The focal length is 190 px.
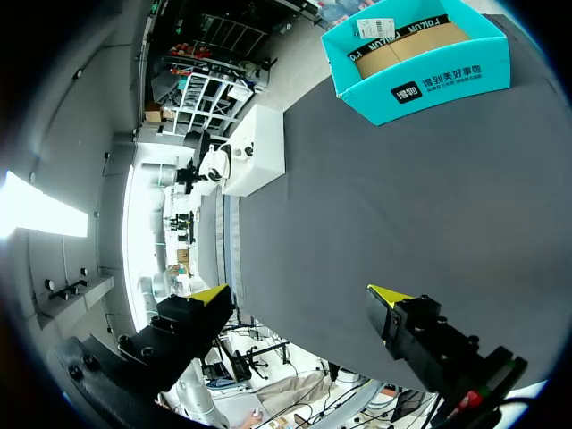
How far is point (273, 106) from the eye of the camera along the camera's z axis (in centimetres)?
246.6

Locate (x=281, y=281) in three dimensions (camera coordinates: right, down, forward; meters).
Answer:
(-0.068, 0.241, 0.703)

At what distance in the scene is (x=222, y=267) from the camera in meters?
1.386

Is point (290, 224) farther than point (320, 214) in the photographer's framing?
Yes

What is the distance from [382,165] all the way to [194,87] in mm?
3766

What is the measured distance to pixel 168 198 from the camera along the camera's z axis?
12.108ft

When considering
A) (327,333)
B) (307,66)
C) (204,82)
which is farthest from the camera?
(204,82)

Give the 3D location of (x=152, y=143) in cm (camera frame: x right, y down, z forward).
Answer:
(-387.0, -201.6, 349.9)

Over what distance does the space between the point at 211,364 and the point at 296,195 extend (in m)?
4.994

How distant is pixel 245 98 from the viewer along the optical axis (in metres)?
2.970

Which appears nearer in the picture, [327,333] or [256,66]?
[327,333]

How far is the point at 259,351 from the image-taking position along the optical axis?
5.468 feet

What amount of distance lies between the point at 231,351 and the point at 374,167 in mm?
5052

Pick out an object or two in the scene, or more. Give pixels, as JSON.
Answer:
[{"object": "teal box", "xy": [446, 85]}]

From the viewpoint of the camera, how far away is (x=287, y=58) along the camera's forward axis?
89.86 inches

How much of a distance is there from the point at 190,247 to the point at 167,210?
1.093 m

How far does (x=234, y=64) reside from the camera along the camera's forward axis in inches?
93.66

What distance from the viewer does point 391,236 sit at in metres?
0.382
